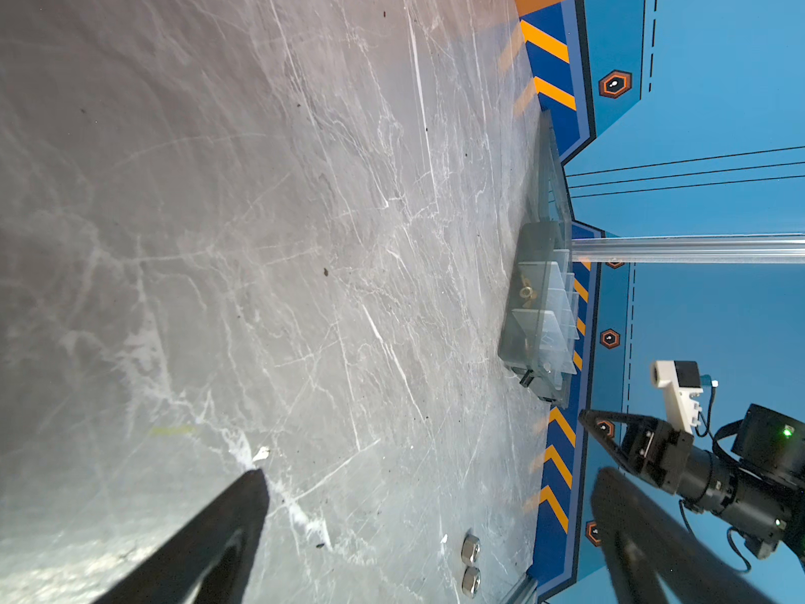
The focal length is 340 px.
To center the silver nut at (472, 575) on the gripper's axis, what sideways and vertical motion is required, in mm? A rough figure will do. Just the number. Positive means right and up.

(48, -344)

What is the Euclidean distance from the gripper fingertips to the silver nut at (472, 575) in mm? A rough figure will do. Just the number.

377

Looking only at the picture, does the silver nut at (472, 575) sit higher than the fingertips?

no

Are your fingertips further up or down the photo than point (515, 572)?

up

